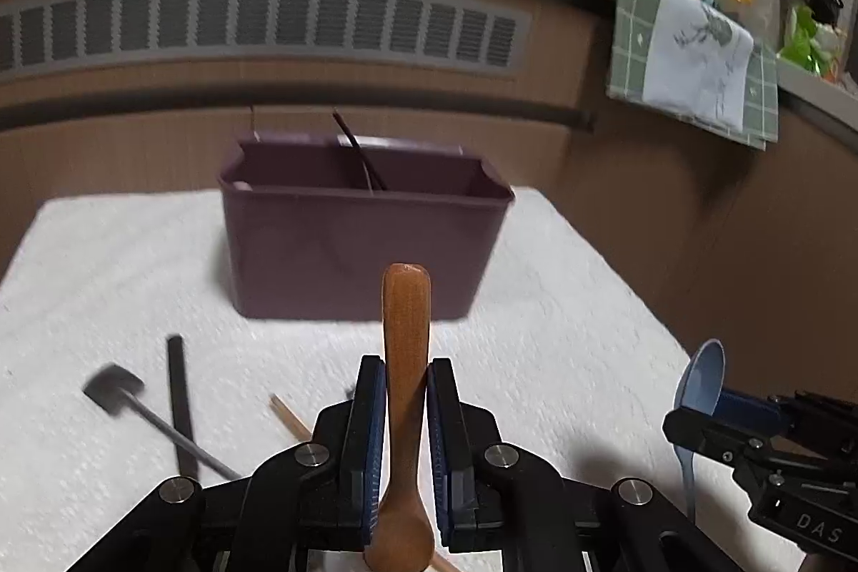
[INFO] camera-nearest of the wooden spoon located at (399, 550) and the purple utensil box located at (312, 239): The wooden spoon.
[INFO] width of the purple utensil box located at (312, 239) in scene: 17.4 cm.
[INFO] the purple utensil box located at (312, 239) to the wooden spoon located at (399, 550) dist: 19.7 cm.
